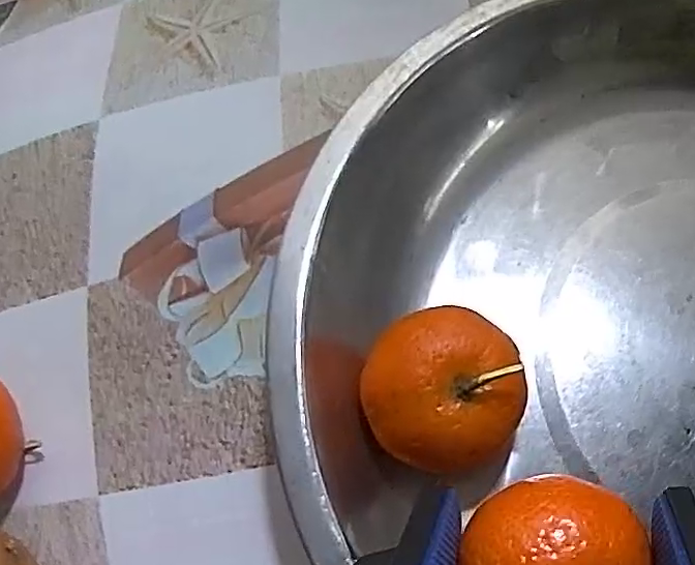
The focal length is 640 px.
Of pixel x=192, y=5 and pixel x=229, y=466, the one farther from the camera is pixel x=192, y=5.
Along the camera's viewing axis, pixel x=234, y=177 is 19.2 centimeters out.
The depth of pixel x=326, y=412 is 13.3 centimeters.
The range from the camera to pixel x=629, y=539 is 9.9 centimeters.
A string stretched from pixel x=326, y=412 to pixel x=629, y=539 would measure 6.6 centimeters.
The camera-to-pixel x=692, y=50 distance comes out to 17.2 centimeters.
